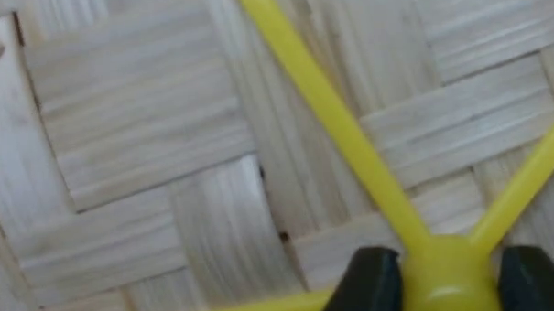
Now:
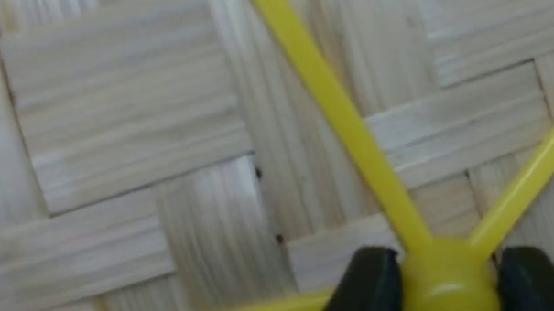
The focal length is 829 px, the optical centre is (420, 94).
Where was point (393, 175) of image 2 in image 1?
moved
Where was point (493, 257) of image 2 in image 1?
moved
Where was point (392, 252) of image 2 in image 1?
on the gripper
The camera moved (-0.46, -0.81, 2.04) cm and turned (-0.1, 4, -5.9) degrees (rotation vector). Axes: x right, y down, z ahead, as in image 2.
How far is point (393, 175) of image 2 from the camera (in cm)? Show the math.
Same point in image 1: it moved, so can't triangulate
Depth by eye ≈ 11.7 cm
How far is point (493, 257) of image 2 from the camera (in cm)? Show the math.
Same point in image 1: it moved, so can't triangulate
Depth by eye ≈ 12.1 cm
